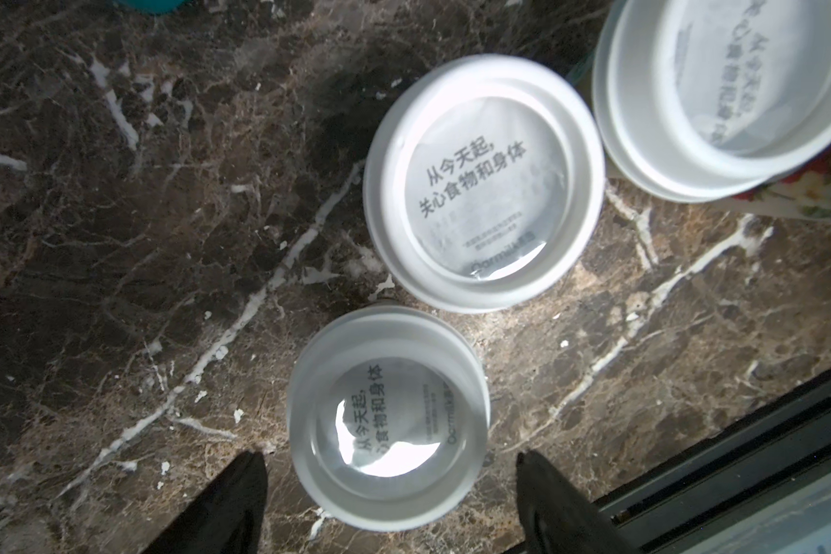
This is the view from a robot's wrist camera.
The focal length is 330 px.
How much higher or lower than the tool line is the yogurt cup at (387, 393), as seen by the wrist camera in centimetres?
up 0.7 cm
How far must you still advance to be level with the yogurt cup at (387, 393) in centimetres?
2.0 cm
